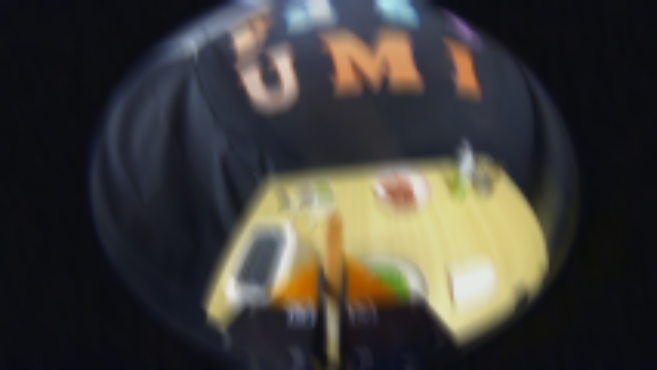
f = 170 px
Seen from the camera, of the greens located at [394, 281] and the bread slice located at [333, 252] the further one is the greens.
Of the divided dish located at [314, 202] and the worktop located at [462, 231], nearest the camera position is the worktop.
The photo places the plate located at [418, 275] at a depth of 28.5 centimeters.
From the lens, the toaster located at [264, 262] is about 24.5 centimeters away.
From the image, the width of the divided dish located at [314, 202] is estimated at 14.5 centimeters.
